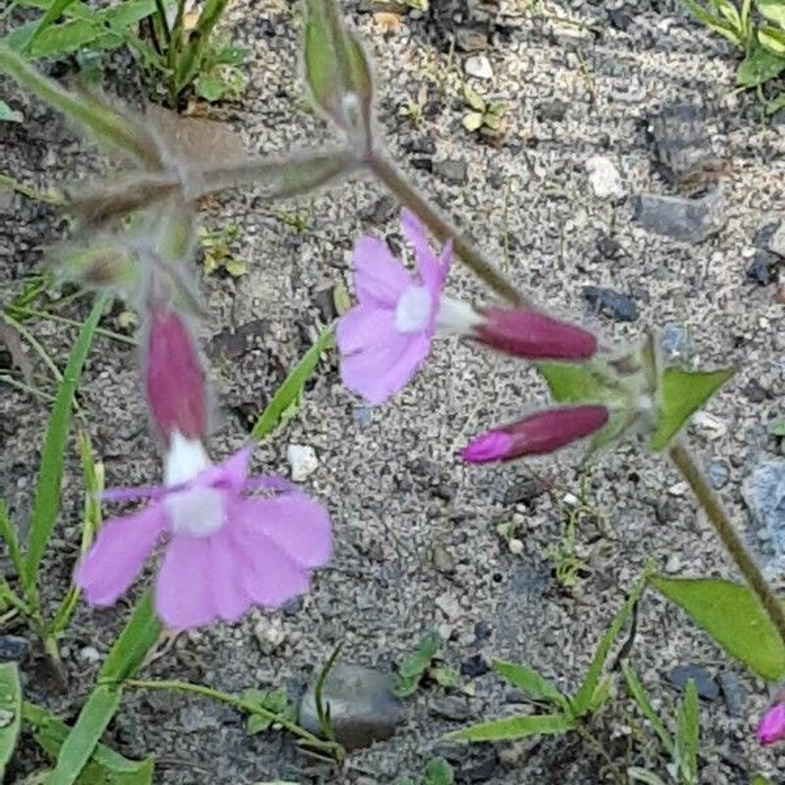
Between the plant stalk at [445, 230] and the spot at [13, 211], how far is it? 0.107 m
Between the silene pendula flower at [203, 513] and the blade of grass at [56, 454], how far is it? 0.061 m
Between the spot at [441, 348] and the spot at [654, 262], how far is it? 0.031 m
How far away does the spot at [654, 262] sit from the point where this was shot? 0.336 m
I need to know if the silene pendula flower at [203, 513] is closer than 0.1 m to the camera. no
